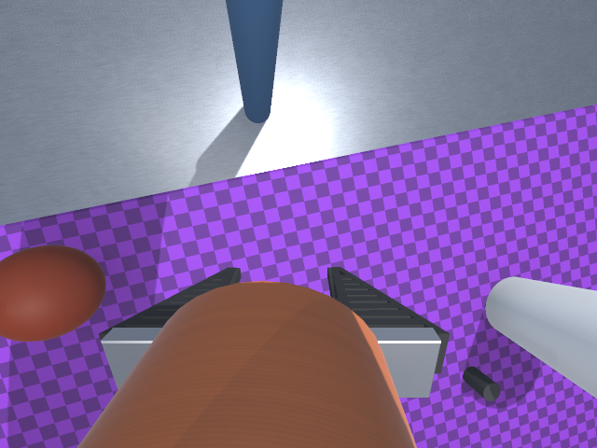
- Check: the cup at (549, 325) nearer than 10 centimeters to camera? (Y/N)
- N
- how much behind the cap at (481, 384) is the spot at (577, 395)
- 4.1 centimeters
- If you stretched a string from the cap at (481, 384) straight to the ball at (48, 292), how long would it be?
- 32.1 centimeters
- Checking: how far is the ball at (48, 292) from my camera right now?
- 13.9 centimeters
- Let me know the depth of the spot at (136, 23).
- 82.6 centimeters
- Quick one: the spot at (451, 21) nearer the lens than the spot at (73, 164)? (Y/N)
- N
